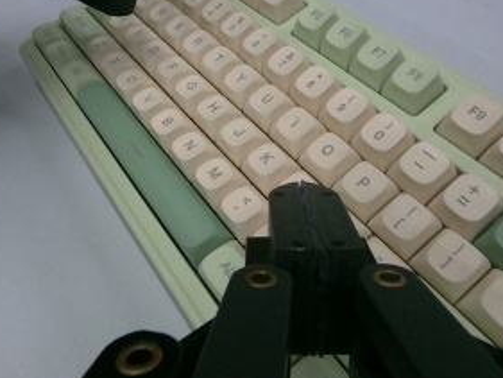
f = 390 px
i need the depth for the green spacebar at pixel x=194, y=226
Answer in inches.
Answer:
5.7 in
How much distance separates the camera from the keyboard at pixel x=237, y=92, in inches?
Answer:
6.9 in
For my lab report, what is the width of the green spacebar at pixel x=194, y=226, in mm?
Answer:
17 mm
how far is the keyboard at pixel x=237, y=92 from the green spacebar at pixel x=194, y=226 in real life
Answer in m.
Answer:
0.067 m
